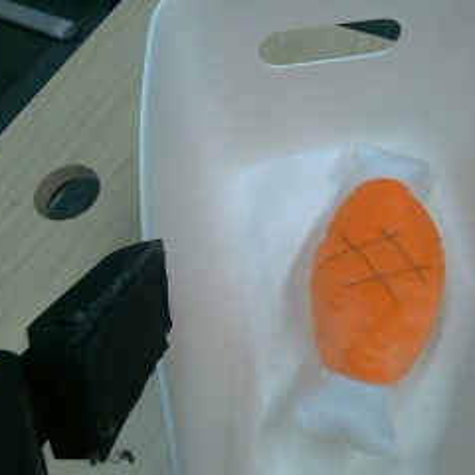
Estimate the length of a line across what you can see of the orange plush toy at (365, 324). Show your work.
Actual size ≈ 17.2 cm
Edge pixels: (337, 437), (407, 158)
Size in pixels = √((407 - 337)² + (437 - 158)²) = 288 px
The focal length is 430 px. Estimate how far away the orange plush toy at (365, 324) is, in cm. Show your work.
Distance from the camera = focal length · actual size / size in pixels = 430 · 17.2 / 288 = 25.7 cm
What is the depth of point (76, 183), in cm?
34.1
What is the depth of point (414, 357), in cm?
23.1
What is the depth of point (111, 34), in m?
0.39
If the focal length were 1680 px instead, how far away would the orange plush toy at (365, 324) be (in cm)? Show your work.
Distance from the camera = focal length · actual size / size in pixels = 1680 · 17.2 / 288 = 100.3 cm
